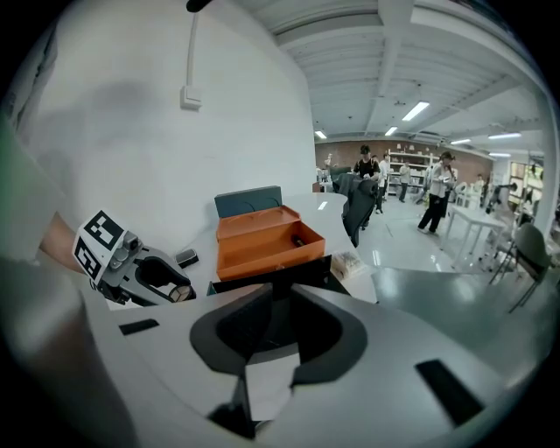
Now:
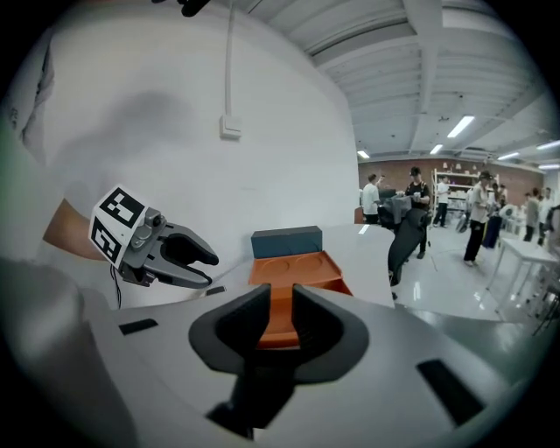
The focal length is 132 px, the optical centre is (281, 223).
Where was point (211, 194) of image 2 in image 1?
[172, 162]
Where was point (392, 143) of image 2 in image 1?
[349, 124]
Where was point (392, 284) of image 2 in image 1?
[353, 245]
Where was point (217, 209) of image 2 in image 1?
[178, 177]
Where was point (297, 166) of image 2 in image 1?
[255, 138]
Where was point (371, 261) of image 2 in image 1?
[327, 215]
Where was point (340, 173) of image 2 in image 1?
[297, 149]
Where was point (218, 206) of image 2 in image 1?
[179, 174]
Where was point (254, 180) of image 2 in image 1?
[213, 149]
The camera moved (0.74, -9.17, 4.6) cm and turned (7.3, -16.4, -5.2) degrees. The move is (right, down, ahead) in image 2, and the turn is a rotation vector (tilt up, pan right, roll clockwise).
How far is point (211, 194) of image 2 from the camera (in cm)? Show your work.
Match in image 1: (172, 162)
Lens distortion: too large to triangulate
Depth ≈ 46.3 cm
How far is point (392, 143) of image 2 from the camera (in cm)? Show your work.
Match in image 1: (349, 124)
Lens distortion: too large to triangulate
Depth ≈ 300.2 cm
